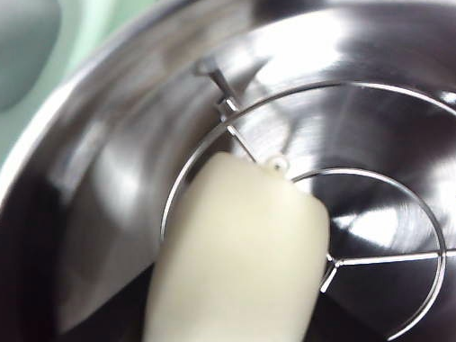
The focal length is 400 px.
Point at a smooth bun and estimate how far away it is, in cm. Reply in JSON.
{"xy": [233, 280], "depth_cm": 8.0}
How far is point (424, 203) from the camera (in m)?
0.144
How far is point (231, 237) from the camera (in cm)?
8.2
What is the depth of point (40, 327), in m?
0.114
